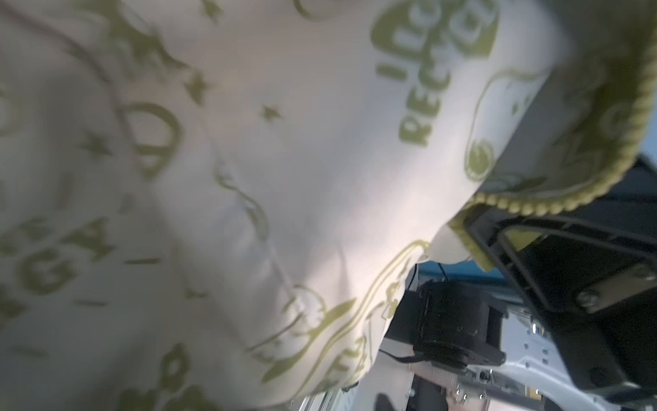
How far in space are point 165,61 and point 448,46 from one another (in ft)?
0.215

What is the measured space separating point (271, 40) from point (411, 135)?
0.129ft

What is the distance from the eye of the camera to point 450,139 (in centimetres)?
7.6

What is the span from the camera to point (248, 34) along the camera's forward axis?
73 millimetres

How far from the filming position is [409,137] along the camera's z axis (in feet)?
0.235

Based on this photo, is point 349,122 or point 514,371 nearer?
point 349,122

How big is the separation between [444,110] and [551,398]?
1.313 feet

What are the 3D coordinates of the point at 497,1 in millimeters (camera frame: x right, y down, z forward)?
(38, -42, 70)

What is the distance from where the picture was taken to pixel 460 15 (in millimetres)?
69

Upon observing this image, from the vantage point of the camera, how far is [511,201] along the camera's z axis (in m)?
0.090

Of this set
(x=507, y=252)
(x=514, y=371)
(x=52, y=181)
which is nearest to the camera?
(x=52, y=181)

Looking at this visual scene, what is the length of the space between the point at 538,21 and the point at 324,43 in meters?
0.052

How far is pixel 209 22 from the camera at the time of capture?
0.240ft

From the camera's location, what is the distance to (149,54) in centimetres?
7.2

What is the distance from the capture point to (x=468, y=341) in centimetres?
27.6

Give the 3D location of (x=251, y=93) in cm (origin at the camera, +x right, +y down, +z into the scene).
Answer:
(-1.8, -2.4, 7.1)

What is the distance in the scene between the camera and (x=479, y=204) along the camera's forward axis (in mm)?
103

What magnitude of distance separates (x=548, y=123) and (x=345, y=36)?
6.4cm

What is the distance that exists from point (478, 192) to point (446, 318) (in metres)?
0.246

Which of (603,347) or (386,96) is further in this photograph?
(603,347)

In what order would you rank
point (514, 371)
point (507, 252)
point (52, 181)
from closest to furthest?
point (52, 181) → point (507, 252) → point (514, 371)

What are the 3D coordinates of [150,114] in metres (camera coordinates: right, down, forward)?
(-0.042, -0.019, 0.070)

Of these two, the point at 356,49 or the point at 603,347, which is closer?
the point at 356,49
